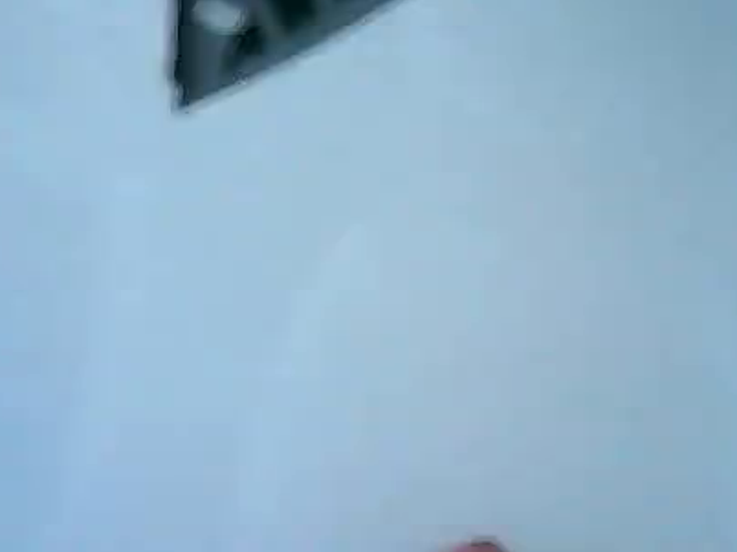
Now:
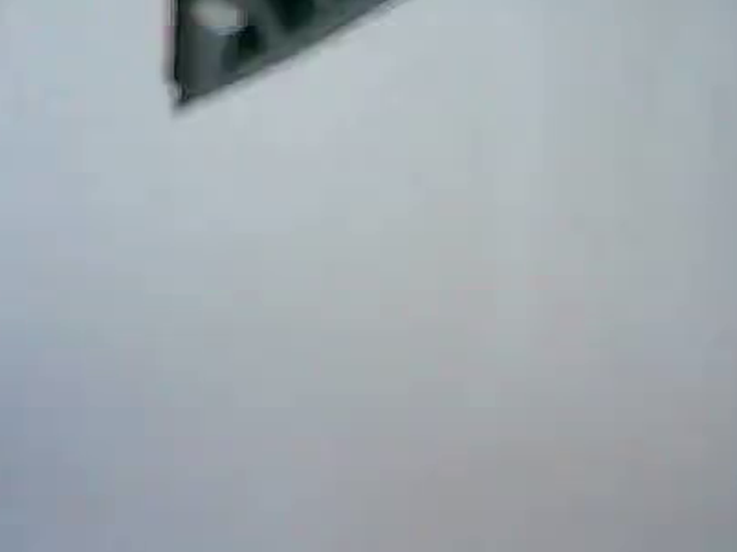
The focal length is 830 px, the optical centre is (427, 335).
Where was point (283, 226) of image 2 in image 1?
[413, 389]
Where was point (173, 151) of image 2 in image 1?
[331, 309]
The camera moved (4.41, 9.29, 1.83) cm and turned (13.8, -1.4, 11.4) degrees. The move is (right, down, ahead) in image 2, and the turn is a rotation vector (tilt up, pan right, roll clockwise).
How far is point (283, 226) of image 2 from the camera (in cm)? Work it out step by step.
Same point in image 1: (413, 389)
Lens distortion: small
With the camera's turn undone = (413, 389) rotated by (-13.8, 1.4, -11.4) degrees = (465, 595)
Disparity in y = 595 - 226 = 369 px
Pixels from centre = 595 - 335 = 260 px
Depth = (focal length × move down - pixels from centre × move ahead) / disparity = (830 × 9.29 - 260 × 1.83) / 369 = (7710.7 - 475.8) / 369 = 7234.9 / 369 = 19.6 cm
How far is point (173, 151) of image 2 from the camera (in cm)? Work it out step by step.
Same point in image 1: (331, 309)
Lens distortion: small
With the camera's turn undone = (331, 309) rotated by (-13.8, 1.4, -11.4) degrees = (366, 528)
Disparity in y = 528 - 151 = 377 px
Pixels from centre = 528 - 335 = 193 px
Depth = (focal length × move down - pixels from centre × move ahead) / disparity = (830 × 9.29 - 193 × 1.83) / 377 = (7710.7 - 353.19) / 377 = 7357.51 / 377 = 19.5 cm
